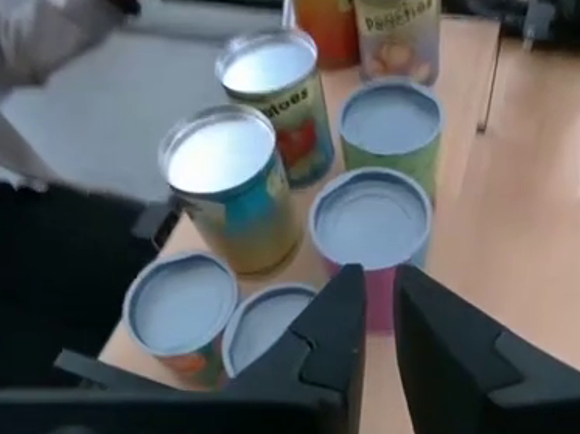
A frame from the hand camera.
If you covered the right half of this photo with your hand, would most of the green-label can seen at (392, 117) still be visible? No
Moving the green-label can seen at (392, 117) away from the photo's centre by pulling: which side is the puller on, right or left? Right
